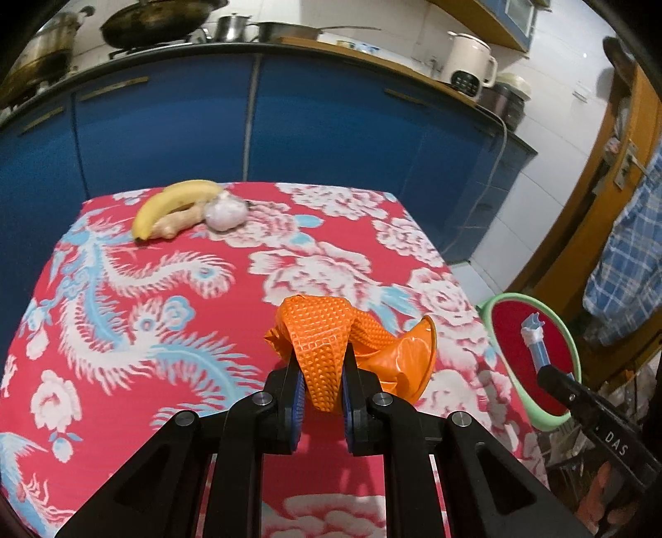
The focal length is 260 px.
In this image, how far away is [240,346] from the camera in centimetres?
19.3

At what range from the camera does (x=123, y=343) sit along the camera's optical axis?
0.164 metres

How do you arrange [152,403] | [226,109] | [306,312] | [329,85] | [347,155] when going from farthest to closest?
[347,155], [329,85], [226,109], [152,403], [306,312]

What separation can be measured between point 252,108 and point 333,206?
28.2cm

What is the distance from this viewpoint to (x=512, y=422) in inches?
7.06

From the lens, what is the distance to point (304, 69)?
14.77 inches

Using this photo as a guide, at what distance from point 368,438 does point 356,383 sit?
0.023 metres

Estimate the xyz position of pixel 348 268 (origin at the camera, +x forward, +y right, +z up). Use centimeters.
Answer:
(28.3, 2.5, 1.7)

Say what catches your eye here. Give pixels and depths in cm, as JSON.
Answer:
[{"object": "crumpled textured orange rubber glove", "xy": [331, 344], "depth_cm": 10.2}]

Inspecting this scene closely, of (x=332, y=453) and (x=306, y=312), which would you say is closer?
(x=306, y=312)

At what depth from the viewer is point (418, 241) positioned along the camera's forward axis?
14.04 inches

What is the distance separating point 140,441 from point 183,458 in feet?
0.444

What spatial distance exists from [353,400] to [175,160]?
1.780 feet

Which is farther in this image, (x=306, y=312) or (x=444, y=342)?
(x=444, y=342)

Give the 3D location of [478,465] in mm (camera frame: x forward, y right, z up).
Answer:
(44, 39, -46)

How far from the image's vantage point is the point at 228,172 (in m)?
0.490

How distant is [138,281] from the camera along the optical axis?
0.692ft

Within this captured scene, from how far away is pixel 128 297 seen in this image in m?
0.195
